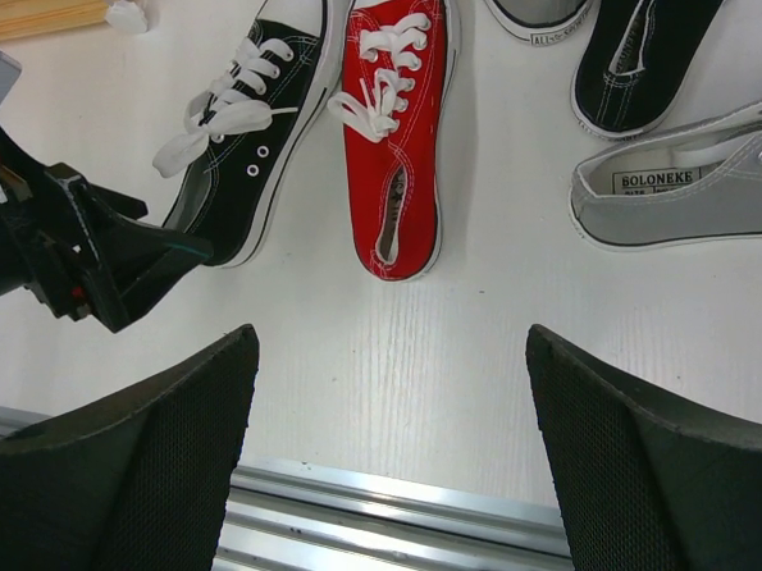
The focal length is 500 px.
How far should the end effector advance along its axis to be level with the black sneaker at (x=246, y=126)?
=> 0.231 m
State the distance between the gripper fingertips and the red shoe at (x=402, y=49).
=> 0.259 m
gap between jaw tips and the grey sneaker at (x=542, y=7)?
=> 0.271 m
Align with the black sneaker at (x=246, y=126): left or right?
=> Left
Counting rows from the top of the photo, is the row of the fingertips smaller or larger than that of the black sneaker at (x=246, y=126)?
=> Larger
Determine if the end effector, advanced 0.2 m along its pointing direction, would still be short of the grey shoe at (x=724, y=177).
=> Nope
